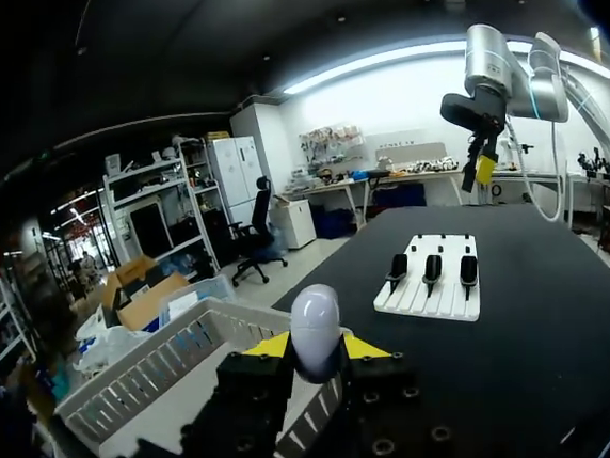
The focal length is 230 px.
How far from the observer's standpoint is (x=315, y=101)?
137.29 inches

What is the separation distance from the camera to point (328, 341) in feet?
0.293

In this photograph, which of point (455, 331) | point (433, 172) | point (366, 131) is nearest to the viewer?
point (455, 331)

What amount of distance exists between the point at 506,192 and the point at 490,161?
2826mm

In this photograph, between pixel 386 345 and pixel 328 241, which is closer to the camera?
pixel 386 345

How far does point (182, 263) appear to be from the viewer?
8.988ft

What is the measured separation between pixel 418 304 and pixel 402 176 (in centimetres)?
262.4

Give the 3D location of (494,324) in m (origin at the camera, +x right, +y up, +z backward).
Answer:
(0.237, -0.114, -0.188)

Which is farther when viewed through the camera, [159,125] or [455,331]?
[159,125]

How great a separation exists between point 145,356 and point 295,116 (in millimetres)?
4226

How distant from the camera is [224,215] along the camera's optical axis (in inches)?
127.98

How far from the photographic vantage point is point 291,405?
18.1 cm

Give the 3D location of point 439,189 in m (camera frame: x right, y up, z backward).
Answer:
(1.812, 0.576, -2.634)

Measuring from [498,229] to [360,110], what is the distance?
3.251 meters

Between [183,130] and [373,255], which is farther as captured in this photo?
[183,130]

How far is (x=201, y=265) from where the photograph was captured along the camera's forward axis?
2754 mm

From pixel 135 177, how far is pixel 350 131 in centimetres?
317.5

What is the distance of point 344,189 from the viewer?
3.366 meters

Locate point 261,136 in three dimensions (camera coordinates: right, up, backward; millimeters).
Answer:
(-752, 1601, -3597)

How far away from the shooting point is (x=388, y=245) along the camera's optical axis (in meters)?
0.530

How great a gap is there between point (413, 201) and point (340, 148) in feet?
4.800

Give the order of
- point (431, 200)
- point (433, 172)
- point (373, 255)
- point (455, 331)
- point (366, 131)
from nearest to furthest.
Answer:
point (455, 331)
point (373, 255)
point (433, 172)
point (431, 200)
point (366, 131)

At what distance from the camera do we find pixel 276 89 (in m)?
3.343
